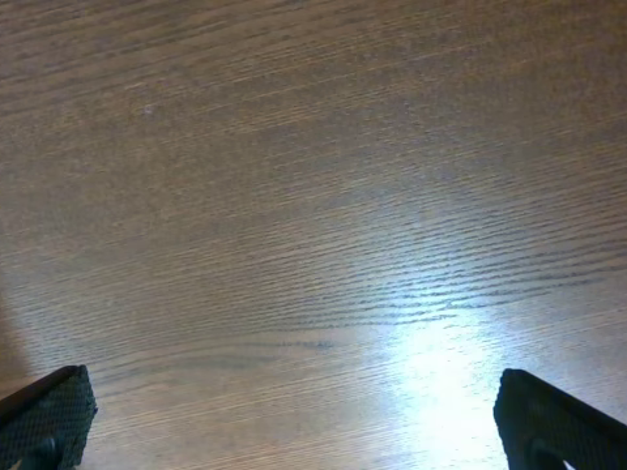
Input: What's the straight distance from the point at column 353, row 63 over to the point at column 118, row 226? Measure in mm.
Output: 147 millimeters
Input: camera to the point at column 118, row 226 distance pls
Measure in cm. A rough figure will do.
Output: 22 centimeters
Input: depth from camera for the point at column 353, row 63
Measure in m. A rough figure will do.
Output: 0.21 meters
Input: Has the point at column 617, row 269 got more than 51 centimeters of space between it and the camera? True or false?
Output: False
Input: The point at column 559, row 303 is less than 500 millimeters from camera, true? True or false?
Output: True
